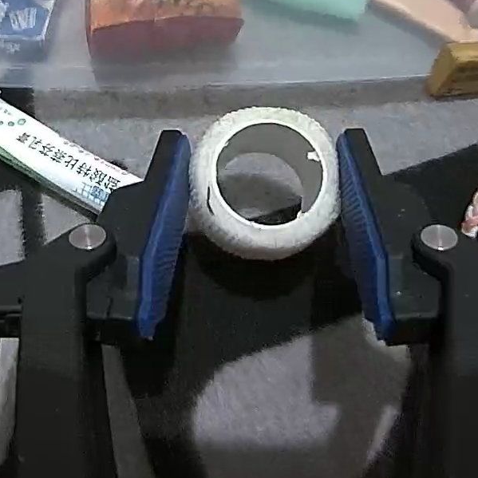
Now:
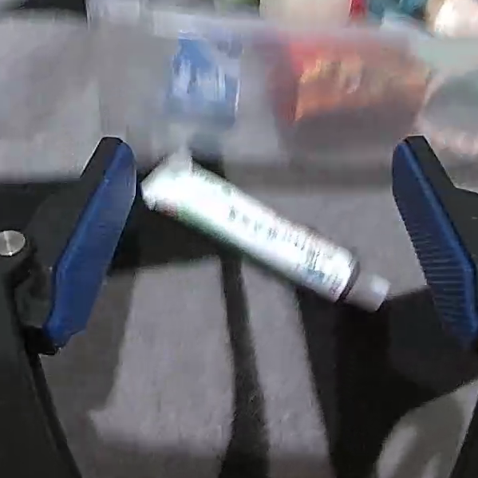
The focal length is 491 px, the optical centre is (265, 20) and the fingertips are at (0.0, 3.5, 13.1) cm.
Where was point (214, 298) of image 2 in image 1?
[11, 230]
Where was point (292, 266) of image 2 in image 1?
[76, 190]
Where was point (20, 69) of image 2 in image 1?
out of view
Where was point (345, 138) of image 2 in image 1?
[163, 63]
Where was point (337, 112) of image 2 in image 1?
[133, 25]
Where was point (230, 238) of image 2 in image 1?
[23, 167]
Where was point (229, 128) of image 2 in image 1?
[40, 61]
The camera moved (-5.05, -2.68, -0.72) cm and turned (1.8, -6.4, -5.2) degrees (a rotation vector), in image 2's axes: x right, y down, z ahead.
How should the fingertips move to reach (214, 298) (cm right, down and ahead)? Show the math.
Same point in image 1: (11, 230)
Lens distortion: too large to triangulate
Depth by eye ≈ 13.4 cm
Right of the camera ≈ -1.6 cm
Down from the camera ≈ 8.6 cm
From the fingertips = (right, down, depth) − fingertips = (-1.6, 8.6, 13.4) − (0.0, 3.5, 13.1) = (-1.6, 5.1, 0.3) cm
Between the fingers? no
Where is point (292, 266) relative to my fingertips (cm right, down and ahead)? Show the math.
Same point in image 1: (76, 190)
Lens distortion: too large to triangulate
Depth by eye ≈ 13.5 cm
Right of the camera ≈ 0.8 cm
Down from the camera ≈ 7.4 cm
From the fingertips = (right, down, depth) − fingertips = (0.8, 7.4, 13.5) − (0.0, 3.5, 13.1) = (0.8, 3.9, 0.4) cm
Between the fingers? no
